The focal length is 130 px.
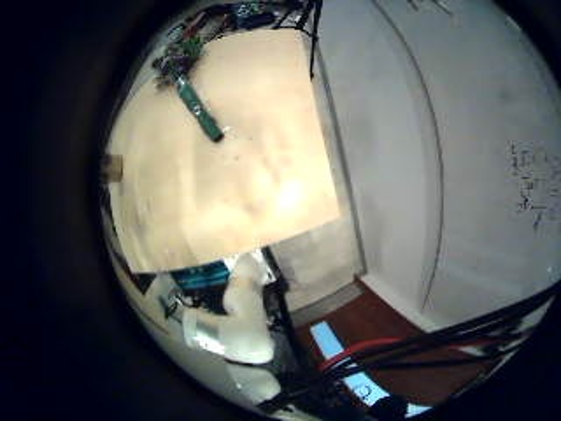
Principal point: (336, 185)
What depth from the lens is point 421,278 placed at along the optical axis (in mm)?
698

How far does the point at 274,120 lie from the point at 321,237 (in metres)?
1.127

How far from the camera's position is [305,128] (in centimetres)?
36.9

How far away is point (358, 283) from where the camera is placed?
53.89 inches

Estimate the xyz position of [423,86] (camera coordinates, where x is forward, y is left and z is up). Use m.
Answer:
(0.419, -0.380, 0.432)

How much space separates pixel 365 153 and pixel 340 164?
36.9cm

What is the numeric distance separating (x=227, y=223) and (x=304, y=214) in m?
0.224

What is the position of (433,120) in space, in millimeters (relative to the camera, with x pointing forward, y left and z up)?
(445, -417, 280)

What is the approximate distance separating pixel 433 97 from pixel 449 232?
609mm

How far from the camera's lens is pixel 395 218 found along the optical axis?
819 mm

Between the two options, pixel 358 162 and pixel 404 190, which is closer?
pixel 404 190

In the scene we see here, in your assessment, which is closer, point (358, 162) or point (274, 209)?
point (274, 209)

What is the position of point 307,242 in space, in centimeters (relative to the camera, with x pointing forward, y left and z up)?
(115.7, 27.3, -54.0)

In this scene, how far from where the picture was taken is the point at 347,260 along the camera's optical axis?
1379 millimetres

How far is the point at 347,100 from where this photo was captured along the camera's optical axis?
2.843 ft

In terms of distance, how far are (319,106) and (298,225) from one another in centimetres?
116.3

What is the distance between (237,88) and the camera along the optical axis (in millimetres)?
263

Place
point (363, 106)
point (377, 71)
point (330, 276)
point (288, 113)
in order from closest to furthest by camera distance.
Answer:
point (288, 113)
point (377, 71)
point (363, 106)
point (330, 276)

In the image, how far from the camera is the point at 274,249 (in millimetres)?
1034

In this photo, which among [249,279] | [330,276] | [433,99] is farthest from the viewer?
[330,276]

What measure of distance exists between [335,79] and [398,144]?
77.2cm

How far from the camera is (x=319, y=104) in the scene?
1136mm

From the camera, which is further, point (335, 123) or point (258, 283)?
point (335, 123)
